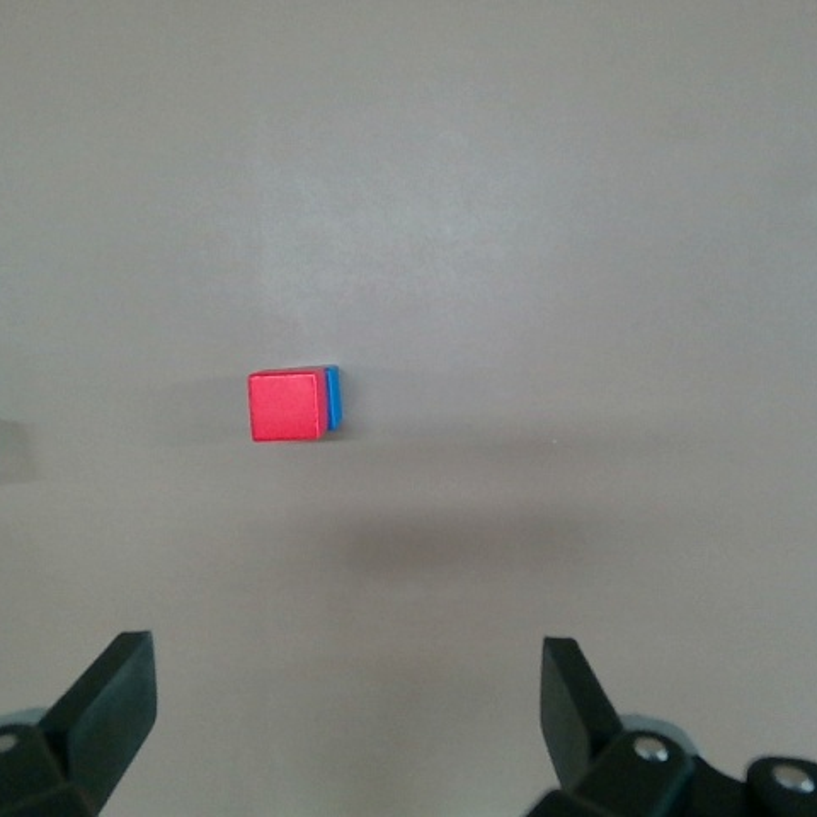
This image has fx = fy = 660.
Where is the red block @ (288, 405) vertically relative to where my hand is pointing, in the wrist camera image? Round it.
Offset is 1 inch up.

how far till the fingertips are even with the red block @ (288, 405)
Round it.
Looks like 12 inches.

Advance the TCP 7 inches along its approach direction: would it remain short of the blue block @ (332, 397)?
Yes

